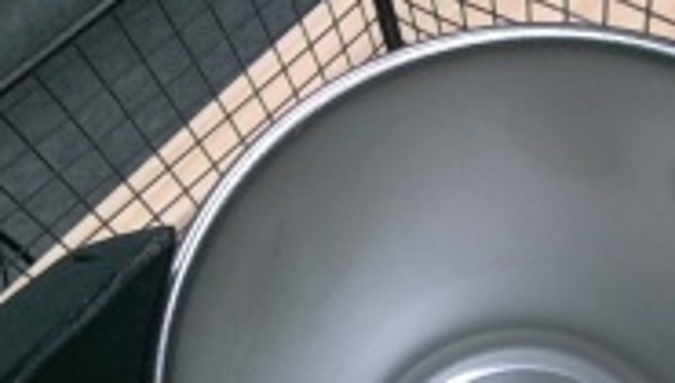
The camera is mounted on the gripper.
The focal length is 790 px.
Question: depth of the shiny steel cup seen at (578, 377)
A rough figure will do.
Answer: About 0.11 m

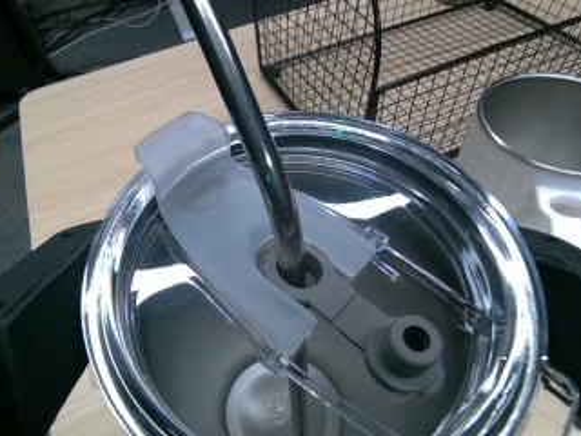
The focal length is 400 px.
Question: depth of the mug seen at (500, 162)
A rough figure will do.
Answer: About 0.22 m

